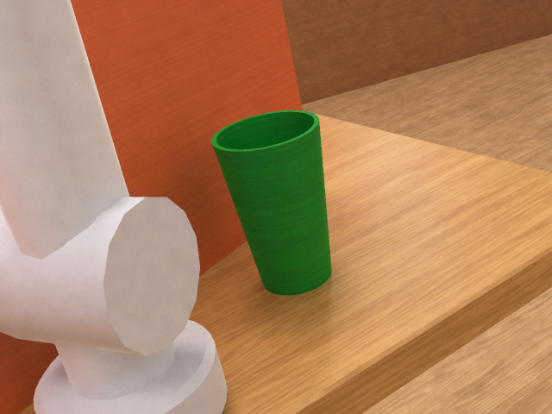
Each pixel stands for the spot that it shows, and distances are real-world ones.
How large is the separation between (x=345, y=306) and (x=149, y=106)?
0.178 m

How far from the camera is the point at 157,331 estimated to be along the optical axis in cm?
33.8

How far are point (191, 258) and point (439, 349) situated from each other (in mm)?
161

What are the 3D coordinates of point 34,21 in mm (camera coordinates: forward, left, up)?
(287, 95, 73)

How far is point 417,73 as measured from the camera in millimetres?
3392

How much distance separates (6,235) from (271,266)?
17.8 centimetres

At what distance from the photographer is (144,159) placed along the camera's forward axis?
46.8 centimetres

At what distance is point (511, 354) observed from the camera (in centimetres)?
148.6

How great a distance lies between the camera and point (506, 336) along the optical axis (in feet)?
5.055

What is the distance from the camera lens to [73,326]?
322 millimetres

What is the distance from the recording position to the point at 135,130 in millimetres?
460

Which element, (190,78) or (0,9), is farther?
(190,78)

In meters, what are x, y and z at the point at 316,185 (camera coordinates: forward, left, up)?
(0.447, -0.025, 0.013)

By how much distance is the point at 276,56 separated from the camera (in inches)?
21.99

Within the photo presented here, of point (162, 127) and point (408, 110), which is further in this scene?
point (408, 110)

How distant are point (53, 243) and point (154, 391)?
0.294 feet

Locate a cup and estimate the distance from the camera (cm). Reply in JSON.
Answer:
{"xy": [279, 196], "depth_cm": 43.5}

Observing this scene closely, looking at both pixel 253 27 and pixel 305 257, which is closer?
pixel 305 257
